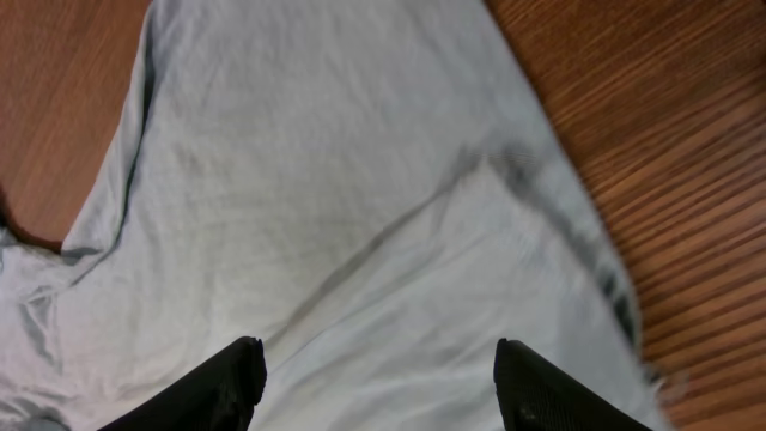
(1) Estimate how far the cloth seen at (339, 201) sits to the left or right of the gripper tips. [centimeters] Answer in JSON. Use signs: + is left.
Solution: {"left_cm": 2}
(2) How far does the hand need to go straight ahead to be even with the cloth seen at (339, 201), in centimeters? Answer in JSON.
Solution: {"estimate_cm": 12}
